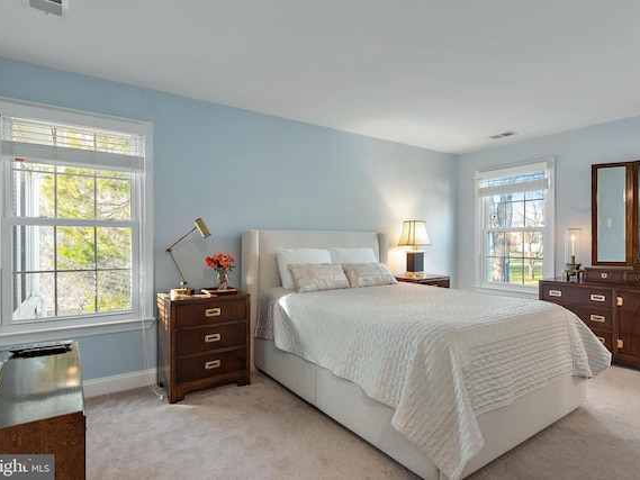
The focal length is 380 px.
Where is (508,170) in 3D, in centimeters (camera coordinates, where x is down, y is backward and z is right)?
(-90, -476, 244)

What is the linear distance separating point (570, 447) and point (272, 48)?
3.04 meters

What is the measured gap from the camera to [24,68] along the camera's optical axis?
9.06ft

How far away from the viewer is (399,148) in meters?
4.83

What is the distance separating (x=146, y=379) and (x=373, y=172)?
3.21 meters

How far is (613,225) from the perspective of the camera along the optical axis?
3.81 m

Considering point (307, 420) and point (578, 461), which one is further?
point (307, 420)

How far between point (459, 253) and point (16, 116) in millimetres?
5098

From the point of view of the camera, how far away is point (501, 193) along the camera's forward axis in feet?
16.1

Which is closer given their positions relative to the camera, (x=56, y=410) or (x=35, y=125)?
(x=56, y=410)

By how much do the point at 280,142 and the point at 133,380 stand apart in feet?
8.27

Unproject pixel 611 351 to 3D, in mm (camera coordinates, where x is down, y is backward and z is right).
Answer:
(1063, -3476, 2782)

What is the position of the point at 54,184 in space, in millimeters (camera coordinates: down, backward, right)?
(-412, -2907, -1980)

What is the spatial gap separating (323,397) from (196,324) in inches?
43.5

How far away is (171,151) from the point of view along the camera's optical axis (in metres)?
3.29

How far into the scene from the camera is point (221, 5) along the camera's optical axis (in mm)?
2041

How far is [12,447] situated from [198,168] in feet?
8.51

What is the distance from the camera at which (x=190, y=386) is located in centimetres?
288

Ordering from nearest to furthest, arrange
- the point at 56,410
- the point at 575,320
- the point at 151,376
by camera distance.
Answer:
the point at 56,410, the point at 575,320, the point at 151,376

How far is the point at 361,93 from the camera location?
3.20 meters

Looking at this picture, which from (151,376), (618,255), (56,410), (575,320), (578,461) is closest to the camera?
(56,410)

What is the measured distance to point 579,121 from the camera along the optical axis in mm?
3872

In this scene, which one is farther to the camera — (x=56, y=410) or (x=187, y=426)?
(x=187, y=426)
